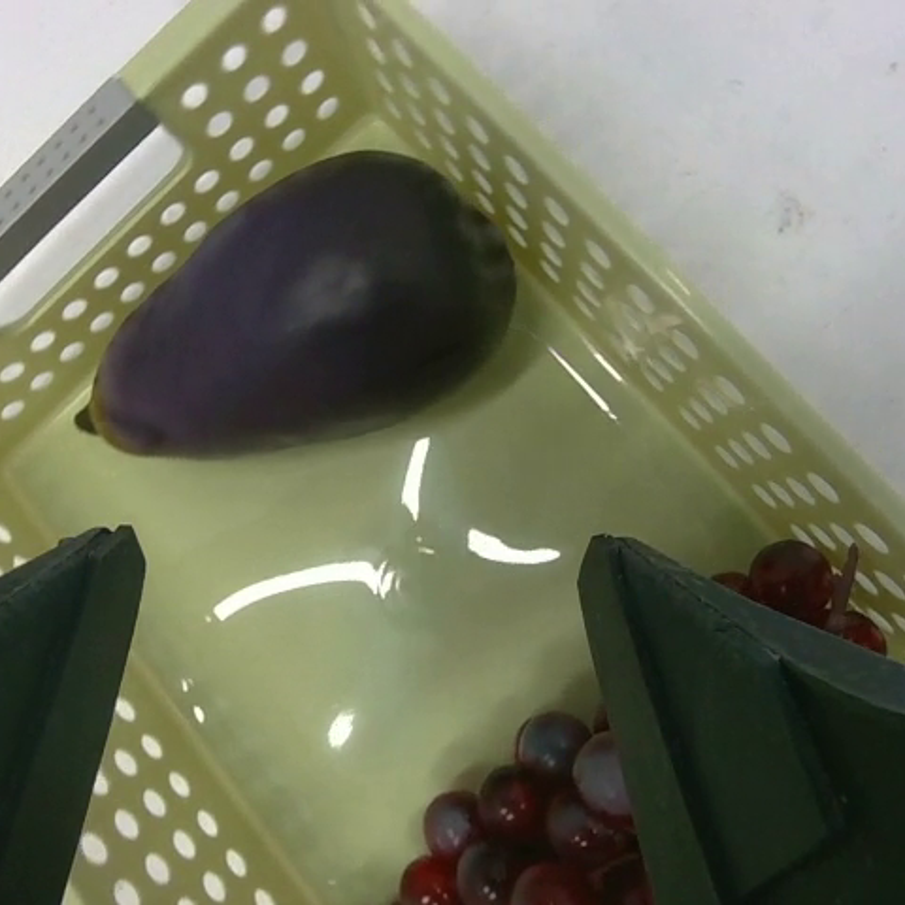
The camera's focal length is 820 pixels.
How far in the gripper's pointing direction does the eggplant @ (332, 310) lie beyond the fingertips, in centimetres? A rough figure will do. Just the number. 8
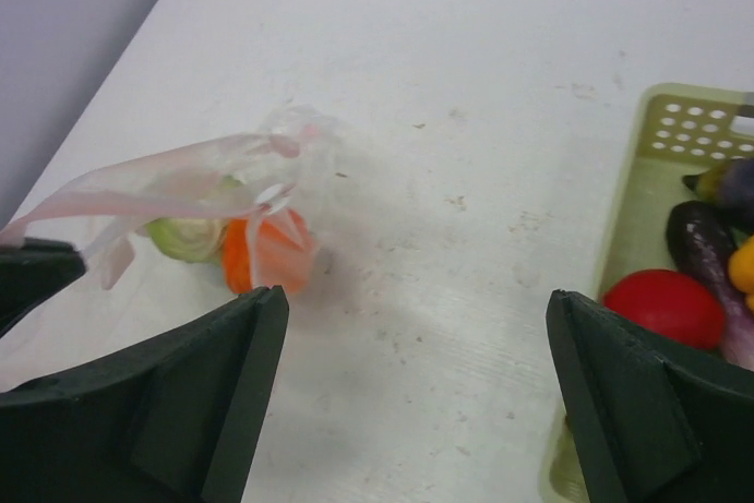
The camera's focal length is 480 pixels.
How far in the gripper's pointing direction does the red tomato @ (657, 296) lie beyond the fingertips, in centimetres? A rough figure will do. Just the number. 8
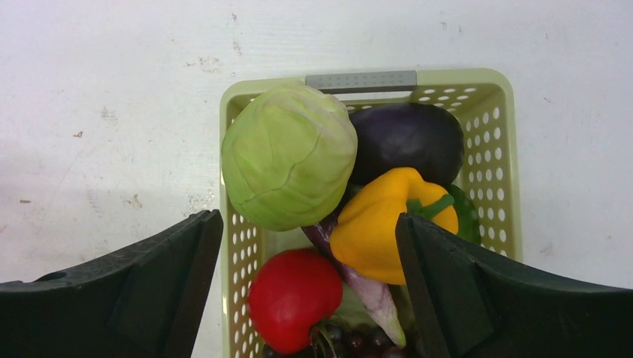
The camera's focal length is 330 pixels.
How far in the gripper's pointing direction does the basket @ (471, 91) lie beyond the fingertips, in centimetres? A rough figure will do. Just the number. 12
